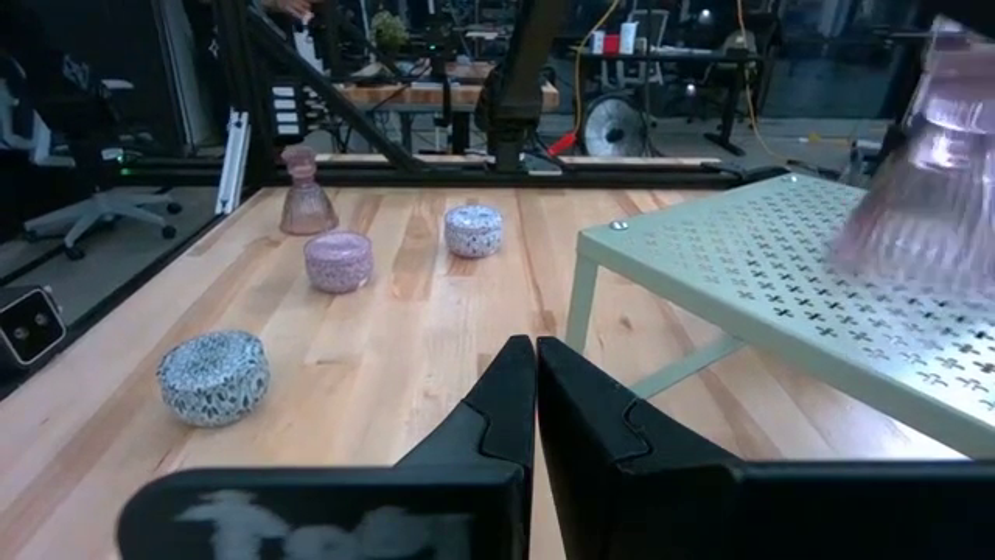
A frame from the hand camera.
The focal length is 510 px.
Toward which side of the frame must the lilac round holder at [339, 249] be moved to get to the perforated pale green platform? Say left or right.
Answer: right
So the gripper opens to 1.1 inches. Is the lilac round holder at [339, 249] too wide for it? Answer yes or no.
Answer: Yes
With the perforated pale green platform as the reference, is the pink patterned holder at [308, 217] to its left or right in the image?
Answer: left
Is the perforated pale green platform farther from the camera than the lilac round holder at [339, 249]? Answer farther if so, closer if not.
Answer: closer
Quick one: is the perforated pale green platform farther from the lens than the pink patterned holder at [308, 217], or closer?
Answer: closer
